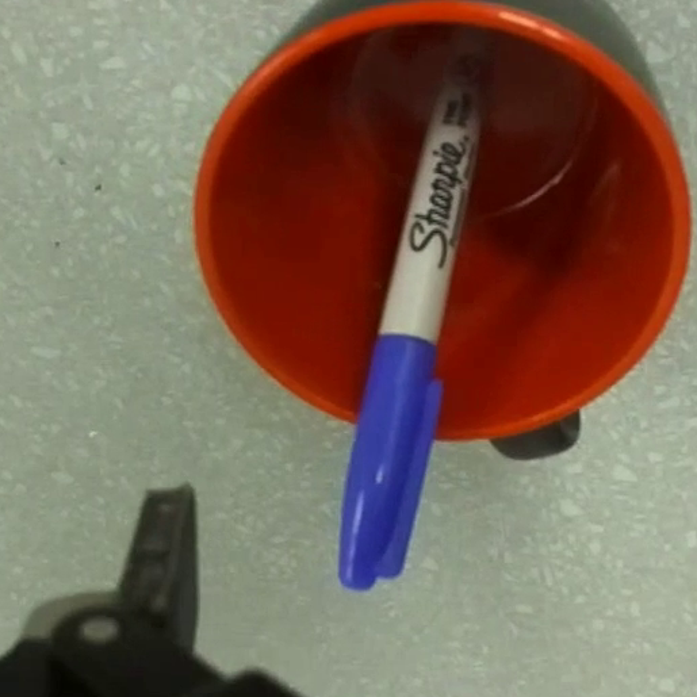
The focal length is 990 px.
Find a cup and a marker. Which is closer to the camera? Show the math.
Cup: at (573, 253), depth: about 22.6 cm
Marker: at (403, 389), depth: about 19.6 cm
Depths: 19.6 < 22.6
Closer to the camera: marker
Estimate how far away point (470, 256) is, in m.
0.245
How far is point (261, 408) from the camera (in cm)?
32.6
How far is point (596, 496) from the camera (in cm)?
31.3
